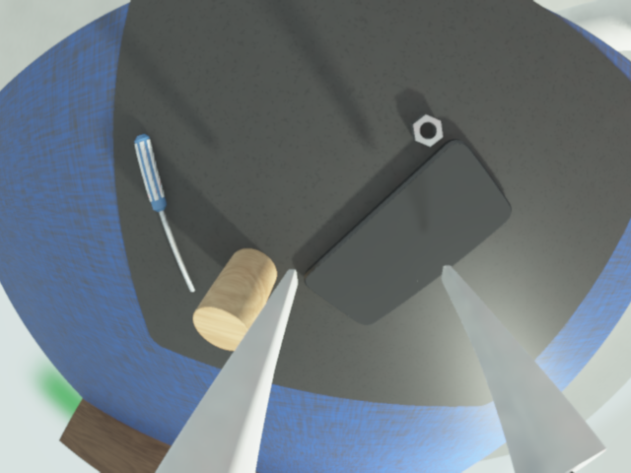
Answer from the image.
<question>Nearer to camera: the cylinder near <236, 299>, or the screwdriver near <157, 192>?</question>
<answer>the cylinder</answer>
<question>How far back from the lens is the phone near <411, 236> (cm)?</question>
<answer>It's 16.7 cm away.</answer>
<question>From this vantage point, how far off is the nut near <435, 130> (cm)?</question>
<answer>That's 13.8 cm.</answer>
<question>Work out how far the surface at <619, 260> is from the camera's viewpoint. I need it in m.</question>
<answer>Its depth is about 0.152 m.</answer>
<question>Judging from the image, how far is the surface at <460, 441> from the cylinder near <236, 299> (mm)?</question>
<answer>~503 mm</answer>
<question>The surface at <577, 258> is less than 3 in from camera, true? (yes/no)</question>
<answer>No.</answer>
